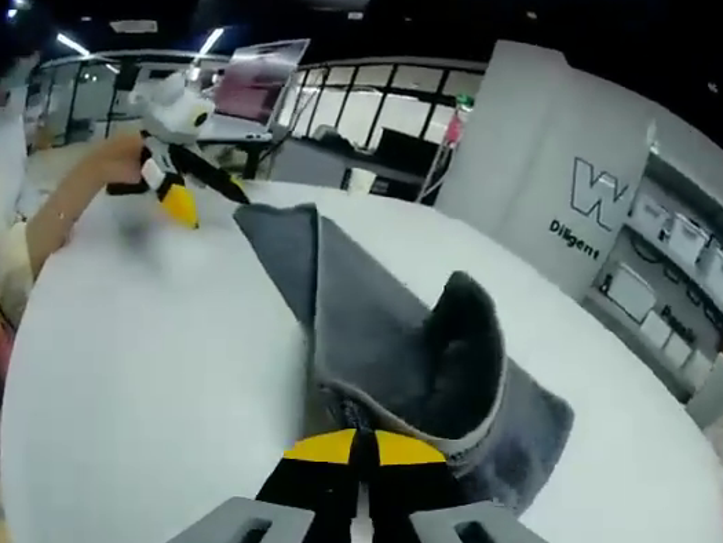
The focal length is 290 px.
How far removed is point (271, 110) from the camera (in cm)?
54.6

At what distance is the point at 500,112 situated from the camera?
2.251m

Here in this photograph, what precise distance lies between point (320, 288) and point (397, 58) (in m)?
4.779

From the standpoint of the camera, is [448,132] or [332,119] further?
[332,119]

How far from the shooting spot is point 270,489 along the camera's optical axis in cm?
6.1

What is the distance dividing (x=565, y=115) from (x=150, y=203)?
296.3 cm

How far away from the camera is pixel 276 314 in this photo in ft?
0.894

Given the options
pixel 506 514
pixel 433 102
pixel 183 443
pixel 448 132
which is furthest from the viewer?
pixel 433 102

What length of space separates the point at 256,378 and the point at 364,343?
10.9 cm

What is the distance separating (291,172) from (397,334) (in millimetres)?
2609

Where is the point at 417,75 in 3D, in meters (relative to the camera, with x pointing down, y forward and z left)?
(-2.948, 3.576, -0.843)

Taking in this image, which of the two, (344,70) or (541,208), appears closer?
(541,208)

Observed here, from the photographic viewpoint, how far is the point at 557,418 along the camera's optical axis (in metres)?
0.226

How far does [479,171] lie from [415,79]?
88.93 inches

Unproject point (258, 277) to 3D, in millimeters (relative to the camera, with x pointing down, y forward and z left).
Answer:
(6, 320, 118)

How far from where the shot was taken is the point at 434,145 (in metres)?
3.121

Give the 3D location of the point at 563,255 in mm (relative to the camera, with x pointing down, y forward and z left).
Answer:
(-182, 2116, -1773)

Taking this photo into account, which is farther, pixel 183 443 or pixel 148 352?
pixel 148 352

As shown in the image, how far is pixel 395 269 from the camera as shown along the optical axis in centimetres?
46.4

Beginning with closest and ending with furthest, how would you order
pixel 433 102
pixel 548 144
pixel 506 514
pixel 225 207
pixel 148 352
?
pixel 506 514 < pixel 148 352 < pixel 225 207 < pixel 548 144 < pixel 433 102

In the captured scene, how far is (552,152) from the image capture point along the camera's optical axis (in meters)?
2.050

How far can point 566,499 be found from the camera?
0.496 feet

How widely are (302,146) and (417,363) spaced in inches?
102.38
